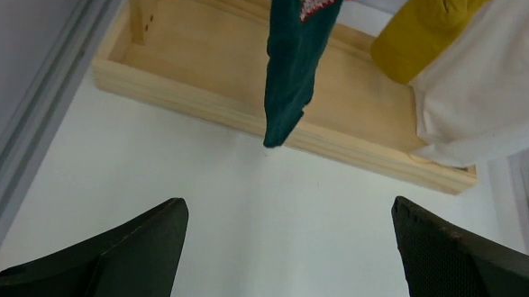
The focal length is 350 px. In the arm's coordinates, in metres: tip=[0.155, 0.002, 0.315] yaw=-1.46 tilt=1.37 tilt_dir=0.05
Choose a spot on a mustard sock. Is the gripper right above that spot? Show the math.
Mustard sock: at (440, 9)
Where the gripper would land: (211, 295)
Error right in the image ≈ 0.210 m
Error up in the image ≈ 0.294 m
Image right, in the arm's axes = (cos(yaw), sin(yaw)) = (cos(-1.46), sin(-1.46)) = (0.111, -0.994)
Image up, in the arm's axes = (-sin(yaw), cos(yaw)) = (0.994, 0.111)
Move = error right × image right + error up × image up = 0.210 × (0.111, -0.994) + 0.294 × (0.994, 0.111) = (0.316, -0.176) m
Target = tip + move = (0.155, 0.002) + (0.316, -0.176) = (0.471, -0.174) m
Length of the move = √(0.316² + (-0.176)²) = 0.362 m
Lined up (within 0.02 m)? 0.362 ≥ 0.02, so no
